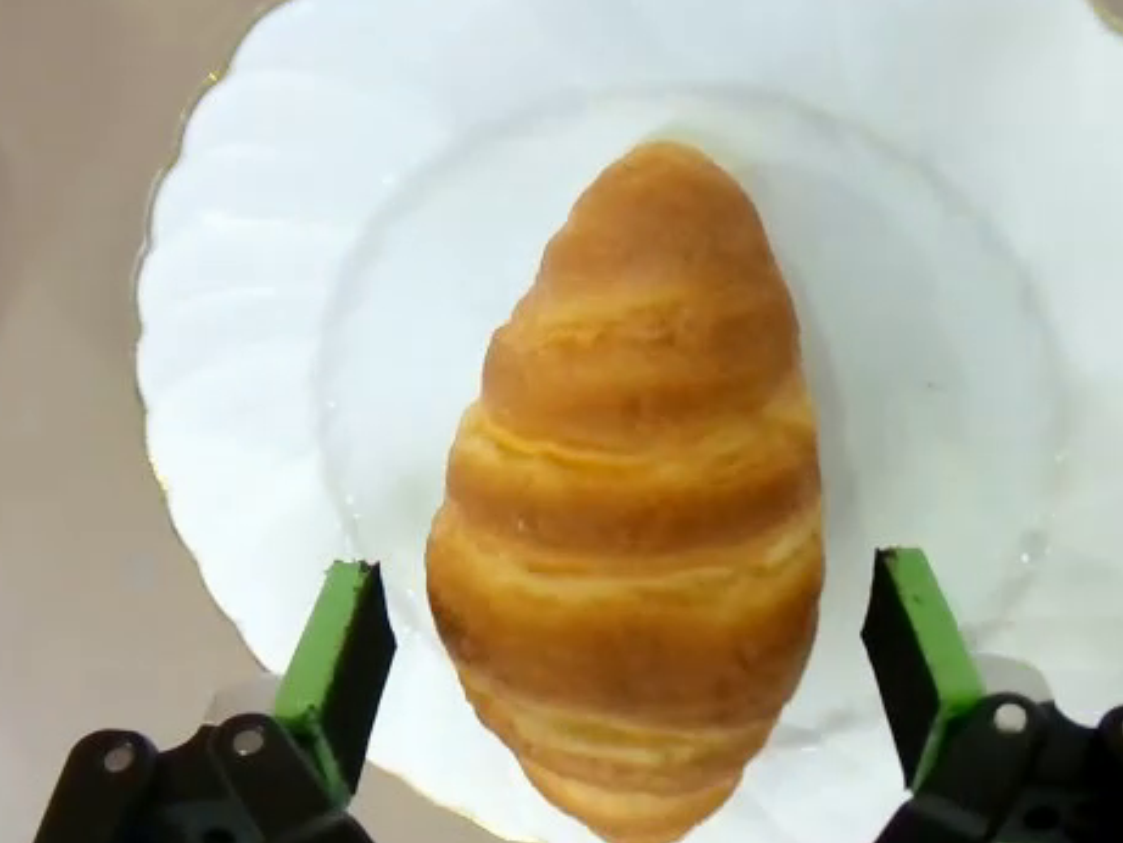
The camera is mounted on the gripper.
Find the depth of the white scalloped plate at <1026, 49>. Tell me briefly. Roughly 4.5 inches from the viewpoint.
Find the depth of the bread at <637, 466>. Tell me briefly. Roughly 4.9 inches from the viewpoint.
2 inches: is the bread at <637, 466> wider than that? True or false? true
